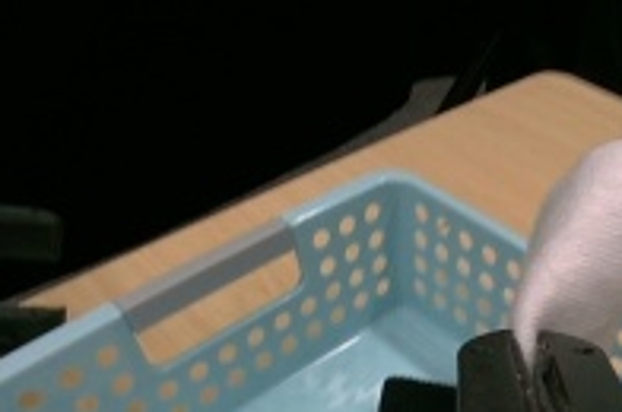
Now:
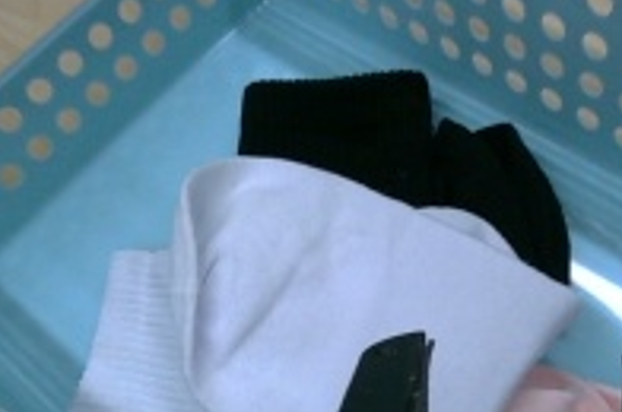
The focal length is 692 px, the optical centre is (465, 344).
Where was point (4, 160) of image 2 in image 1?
[181, 401]
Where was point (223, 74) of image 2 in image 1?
[354, 358]
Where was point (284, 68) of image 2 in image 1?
[401, 360]
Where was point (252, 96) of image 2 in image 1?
[391, 386]
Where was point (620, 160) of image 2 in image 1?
out of view
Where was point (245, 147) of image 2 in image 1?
out of view
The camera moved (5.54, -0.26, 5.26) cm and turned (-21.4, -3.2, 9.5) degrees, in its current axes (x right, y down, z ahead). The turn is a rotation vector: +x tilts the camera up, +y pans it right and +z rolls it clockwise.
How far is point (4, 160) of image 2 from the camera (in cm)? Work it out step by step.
In image 1: (181, 401)
Lens distortion: small
Corrected for the turn = (181, 401) rotated by (21.4, 3.2, -9.5) degrees = (210, 184)
Shift in x = 210 - 4 = 206 px
Pixels from centre = 210 - 465 = -255 px
Depth = (focal length · move right - pixels from centre · move ahead) / shift = (692 · 5.54 - (-255) · 5.26) / 206 = (3833.68 - (-1341.3)) / 206 = 5174.98 / 206 = 25.1 cm
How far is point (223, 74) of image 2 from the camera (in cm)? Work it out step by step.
In image 1: (354, 358)
Lens distortion: small
Corrected for the turn = (354, 358) rotated by (21.4, 3.2, -9.5) degrees = (370, 108)
Shift in x = 370 - 223 = 147 px
Pixels from centre = 370 - 465 = -95 px
Depth = (focal length · move right - pixels from centre · move ahead) / shift = (692 · 5.54 - (-95) · 5.26) / 147 = (3833.68 - (-499.7)) / 147 = 4333.38 / 147 = 29.5 cm
